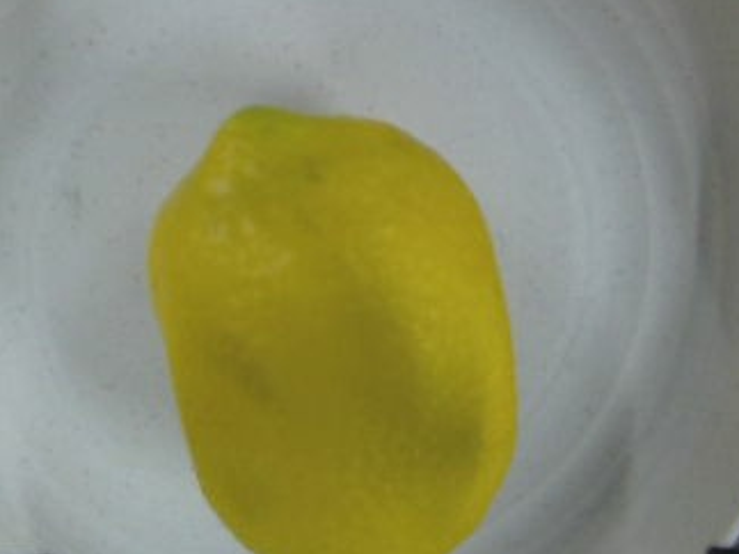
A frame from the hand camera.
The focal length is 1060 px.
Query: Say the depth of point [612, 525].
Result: approximately 240 millimeters
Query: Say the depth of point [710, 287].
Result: approximately 230 millimeters
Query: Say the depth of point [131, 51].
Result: approximately 203 millimeters
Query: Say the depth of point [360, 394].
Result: approximately 163 millimeters
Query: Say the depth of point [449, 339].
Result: approximately 166 millimeters
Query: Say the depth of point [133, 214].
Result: approximately 213 millimeters
